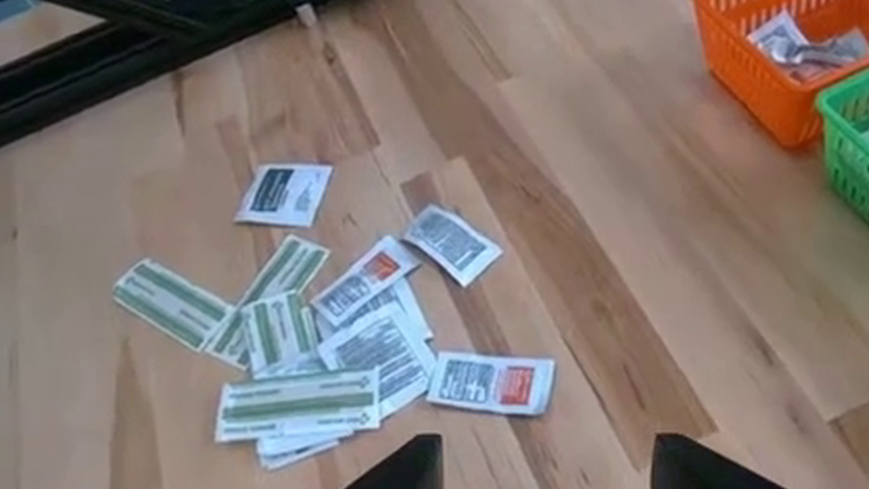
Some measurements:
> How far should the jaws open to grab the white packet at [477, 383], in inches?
roughly 1.1 inches
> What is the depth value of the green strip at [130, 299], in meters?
roughly 0.426 meters
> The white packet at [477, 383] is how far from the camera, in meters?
roughly 0.350 meters
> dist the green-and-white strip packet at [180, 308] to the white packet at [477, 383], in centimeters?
roughly 20.0 centimeters
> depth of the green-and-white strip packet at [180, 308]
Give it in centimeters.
roughly 41.5 centimeters
